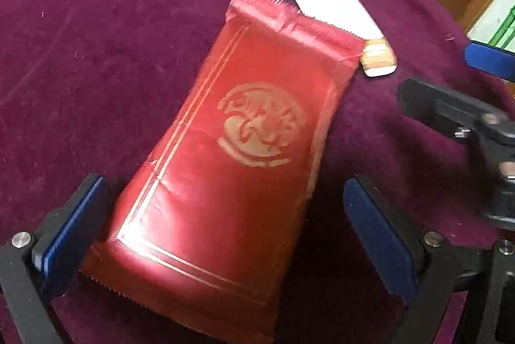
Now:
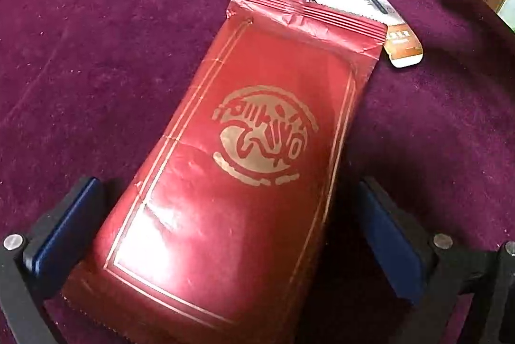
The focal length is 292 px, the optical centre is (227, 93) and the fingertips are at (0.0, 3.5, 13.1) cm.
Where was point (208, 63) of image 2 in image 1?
[213, 60]
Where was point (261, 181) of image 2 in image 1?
[258, 163]
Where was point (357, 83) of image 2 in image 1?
[337, 87]
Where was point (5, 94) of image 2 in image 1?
[7, 71]
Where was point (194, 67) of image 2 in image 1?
[197, 61]
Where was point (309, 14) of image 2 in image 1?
[300, 24]
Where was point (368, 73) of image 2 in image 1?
[347, 80]
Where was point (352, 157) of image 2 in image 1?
[330, 149]
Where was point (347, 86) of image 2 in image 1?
[329, 89]
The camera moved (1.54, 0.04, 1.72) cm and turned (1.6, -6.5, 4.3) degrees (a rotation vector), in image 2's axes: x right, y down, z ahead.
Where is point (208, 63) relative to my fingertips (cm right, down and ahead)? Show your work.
Match in image 1: (213, 60)
Lens distortion: small
With the camera's turn undone = (213, 60) rotated by (-1.6, 6.5, -4.3) degrees = (244, 68)
Parallax in x = 244 - 208 = 36 px
Pixels from centre = 244 - 227 = 17 px
Depth = (focal length × move right - pixels from centre × move ahead) / parallax = (292 × 1.54 - 17 × 1.72) / 36 = (449.68 - 29.24) / 36 = 420.44 / 36 = 11.7 cm
Right of the camera = (x - centre x) × depth / focal length = (208 - 227) × 11.7 / 292 = -0.8 cm
Down from the camera = (y - centre y) × depth / focal length = (63 - 93) × 11.7 / 292 = -1.2 cm
Offset = (right, down, depth) - fingertips = (-0.8, -1.2, 11.7) - (0.0, 3.5, 13.1) = (-0.8, -4.7, -1.4) cm
Is that point where the fingertips would close? no
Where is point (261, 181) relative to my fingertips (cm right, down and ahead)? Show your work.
Match in image 1: (258, 163)
Lens distortion: small
With the camera's turn undone = (258, 163) rotated by (-1.6, 6.5, -4.3) degrees = (298, 169)
Parallax in x = 298 - 261 = 37 px
Pixels from centre = 298 - 227 = 71 px
Depth = (focal length × move right - pixels from centre × move ahead) / parallax = (292 × 1.54 - 71 × 1.72) / 37 = (449.68 - 122.12) / 37 = 327.56 / 37 = 8.9 cm
Right of the camera = (x - centre x) × depth / focal length = (261 - 227) × 8.9 / 292 = 1.0 cm
Down from the camera = (y - centre y) × depth / focal length = (181 - 93) × 8.9 / 292 = 2.7 cm
Offset = (right, down, depth) - fingertips = (1.0, 2.7, 8.9) - (0.0, 3.5, 13.1) = (1.0, -0.8, -4.2) cm
Is that point where the fingertips would close? maybe
